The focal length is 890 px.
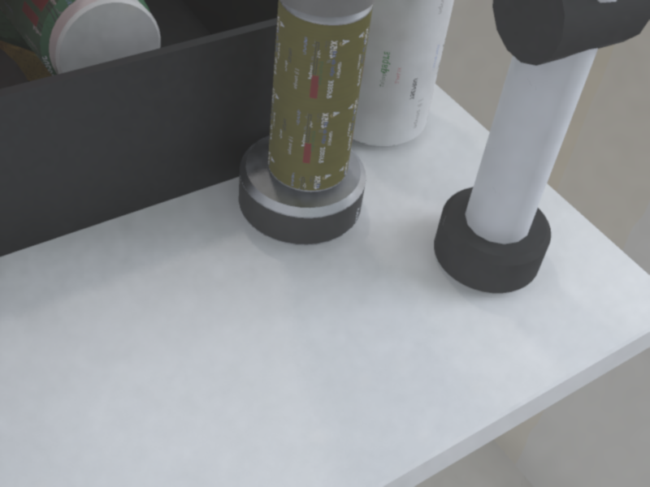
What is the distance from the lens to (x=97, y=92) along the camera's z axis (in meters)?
0.516

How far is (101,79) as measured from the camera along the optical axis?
0.511m

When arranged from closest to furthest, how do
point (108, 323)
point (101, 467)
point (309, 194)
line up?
point (101, 467) → point (108, 323) → point (309, 194)

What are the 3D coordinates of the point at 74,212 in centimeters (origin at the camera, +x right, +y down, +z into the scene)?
(-16.0, -2.0, 56.9)

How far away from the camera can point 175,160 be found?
1.926 ft

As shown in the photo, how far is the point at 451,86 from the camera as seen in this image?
1299 mm

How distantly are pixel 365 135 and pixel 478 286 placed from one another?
153 millimetres

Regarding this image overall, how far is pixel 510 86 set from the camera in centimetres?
49.1

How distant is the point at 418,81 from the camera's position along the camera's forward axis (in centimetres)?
62.6

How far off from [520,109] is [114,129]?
0.241m

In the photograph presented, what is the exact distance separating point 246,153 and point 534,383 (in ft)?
0.784

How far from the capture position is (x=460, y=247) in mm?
561

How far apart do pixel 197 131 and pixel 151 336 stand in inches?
5.47

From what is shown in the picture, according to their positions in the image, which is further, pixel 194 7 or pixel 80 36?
pixel 194 7

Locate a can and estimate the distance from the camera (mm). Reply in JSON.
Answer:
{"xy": [296, 207], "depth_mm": 567}

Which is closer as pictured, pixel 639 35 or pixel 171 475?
pixel 171 475

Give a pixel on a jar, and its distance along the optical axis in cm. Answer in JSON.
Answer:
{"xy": [83, 30], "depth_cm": 54.9}

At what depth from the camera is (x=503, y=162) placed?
20.46 inches

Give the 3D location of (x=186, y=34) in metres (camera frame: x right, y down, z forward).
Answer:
(-0.115, -0.174, 0.739)
